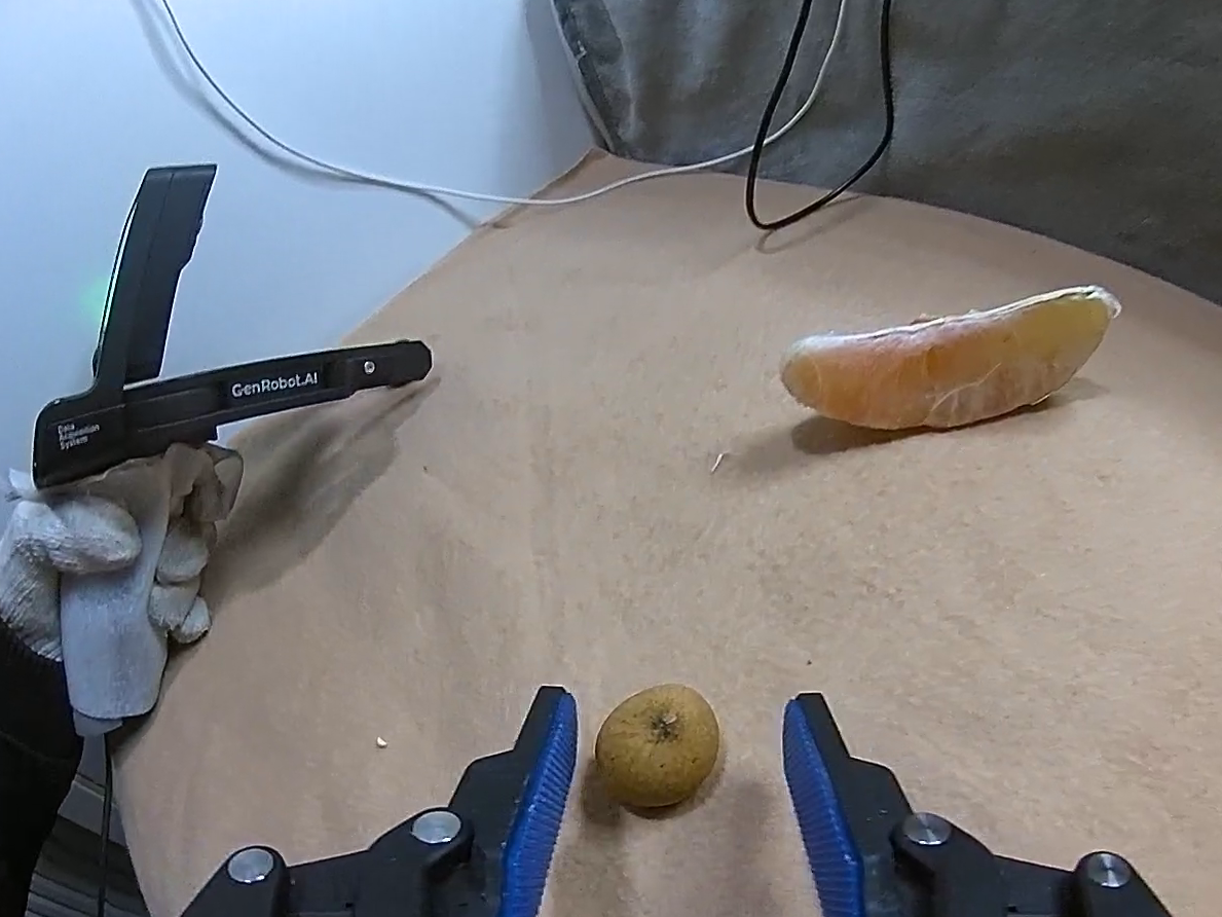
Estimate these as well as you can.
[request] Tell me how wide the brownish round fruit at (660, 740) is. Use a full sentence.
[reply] The breadth of the brownish round fruit at (660, 740) is about 27 mm.
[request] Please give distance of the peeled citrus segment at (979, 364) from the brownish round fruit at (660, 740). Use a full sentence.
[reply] The Euclidean distance from the peeled citrus segment at (979, 364) to the brownish round fruit at (660, 740) measures 142 mm.
